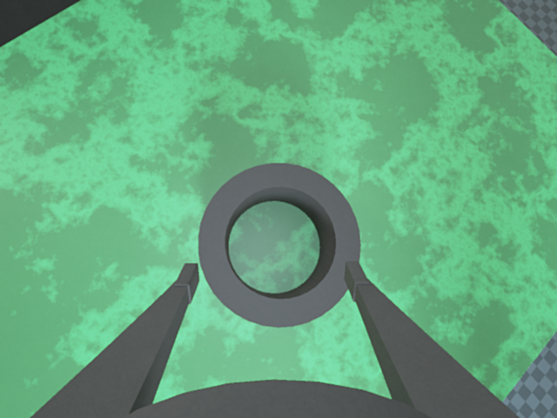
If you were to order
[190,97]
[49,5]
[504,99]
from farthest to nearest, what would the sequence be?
[49,5]
[504,99]
[190,97]

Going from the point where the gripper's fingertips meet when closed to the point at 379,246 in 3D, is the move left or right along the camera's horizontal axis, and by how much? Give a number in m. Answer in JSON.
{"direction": "right", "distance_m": 0.089}

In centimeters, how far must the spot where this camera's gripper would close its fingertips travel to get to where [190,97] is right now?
20.0

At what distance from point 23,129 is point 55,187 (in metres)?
0.057

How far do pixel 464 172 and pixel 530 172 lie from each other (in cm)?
6.8

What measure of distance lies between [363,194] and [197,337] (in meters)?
0.180

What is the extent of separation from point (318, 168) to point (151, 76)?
169 mm

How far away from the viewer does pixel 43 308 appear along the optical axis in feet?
0.750

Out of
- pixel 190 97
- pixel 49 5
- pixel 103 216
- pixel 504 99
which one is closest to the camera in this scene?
pixel 103 216

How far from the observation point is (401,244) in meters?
0.268

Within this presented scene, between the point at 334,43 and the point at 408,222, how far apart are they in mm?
184

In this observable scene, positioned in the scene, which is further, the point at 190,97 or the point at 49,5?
the point at 49,5

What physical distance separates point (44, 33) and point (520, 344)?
49.0cm

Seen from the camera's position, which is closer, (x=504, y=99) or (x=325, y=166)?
(x=325, y=166)

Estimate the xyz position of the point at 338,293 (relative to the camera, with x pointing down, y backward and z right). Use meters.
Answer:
(0.057, -0.206, 0.041)

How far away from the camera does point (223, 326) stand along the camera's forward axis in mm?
240

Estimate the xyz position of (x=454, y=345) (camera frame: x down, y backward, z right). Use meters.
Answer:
(0.113, -0.256, 0.147)

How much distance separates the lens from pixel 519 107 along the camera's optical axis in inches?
12.09

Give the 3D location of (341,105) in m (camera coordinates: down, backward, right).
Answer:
(-0.096, -0.286, 0.059)

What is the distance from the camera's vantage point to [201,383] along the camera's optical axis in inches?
9.08

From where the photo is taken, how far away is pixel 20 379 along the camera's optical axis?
0.219 meters

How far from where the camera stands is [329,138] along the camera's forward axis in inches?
10.98

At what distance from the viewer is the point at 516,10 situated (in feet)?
4.338

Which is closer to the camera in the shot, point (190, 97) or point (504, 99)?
point (190, 97)

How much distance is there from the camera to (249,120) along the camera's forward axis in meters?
0.274

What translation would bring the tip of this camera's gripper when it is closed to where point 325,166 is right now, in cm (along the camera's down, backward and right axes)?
(-6.5, -13.7, 4.5)
